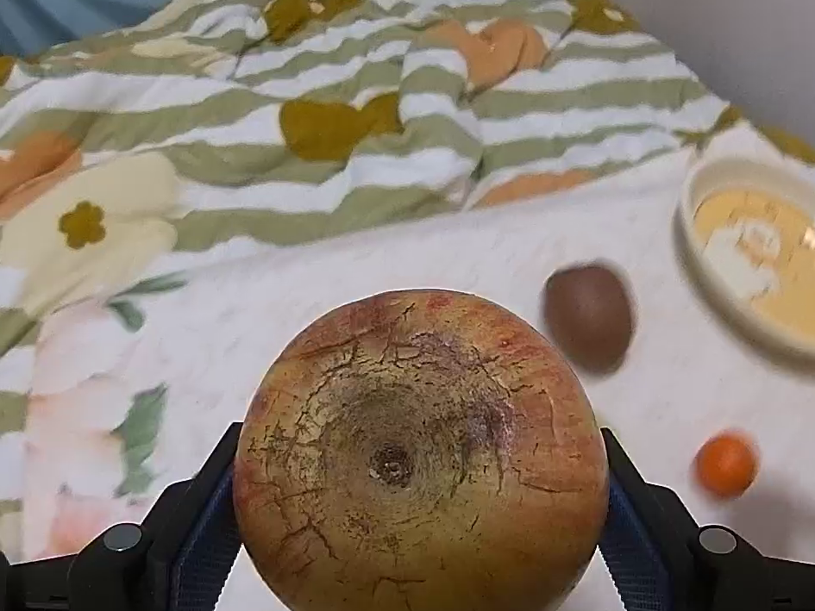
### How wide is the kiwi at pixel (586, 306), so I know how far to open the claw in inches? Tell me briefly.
Around 2.0 in, I'd say.

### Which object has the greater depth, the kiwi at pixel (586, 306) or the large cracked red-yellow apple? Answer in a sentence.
The kiwi is farther.

